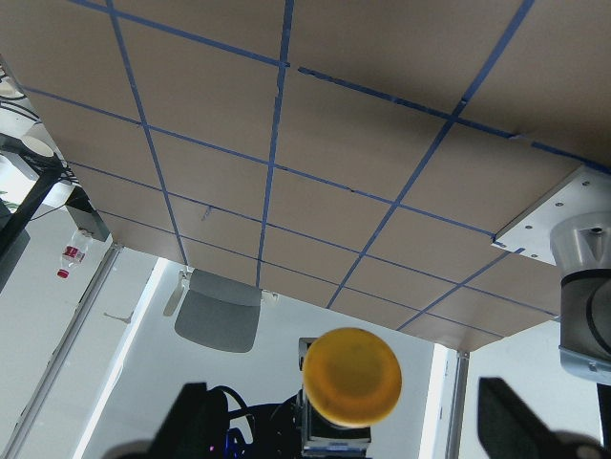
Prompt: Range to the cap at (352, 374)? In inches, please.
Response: 7.2 inches

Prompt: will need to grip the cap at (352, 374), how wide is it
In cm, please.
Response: 4.1 centimetres

